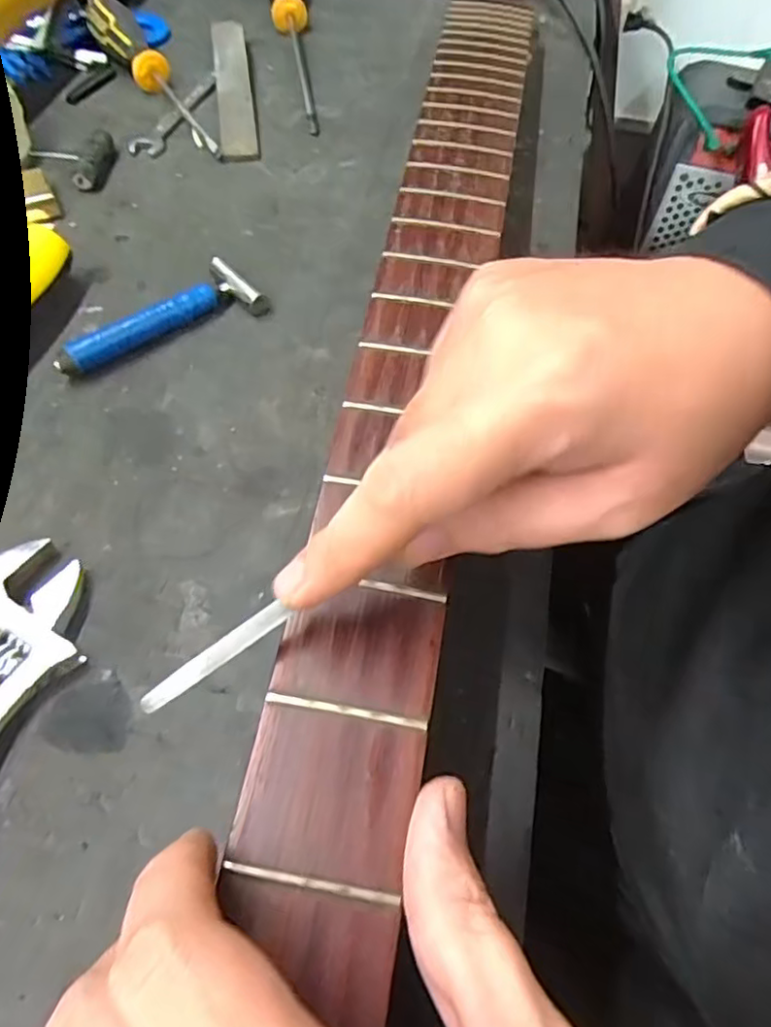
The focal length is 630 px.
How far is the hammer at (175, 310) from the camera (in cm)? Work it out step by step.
Edge pixels: (53, 363), (260, 292)
True span across the view ≈ 11.4 cm
Span in the image = sqrt((260 - 53)^2 + (363 - 292)^2) = 219 px
Distance from the camera = focal length * true span / span in the image = 630 * 11.4 / 219 = 32.8 cm
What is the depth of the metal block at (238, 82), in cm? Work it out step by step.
Edge pixels: (228, 21), (241, 161)
True span across the view ≈ 10.1 cm
Span in the image = sqrt((241 - 228)^2 + (161 - 21)^2) = 141 px
Distance from the camera = focal length * true span / span in the image = 630 * 10.1 / 141 = 45.1 cm
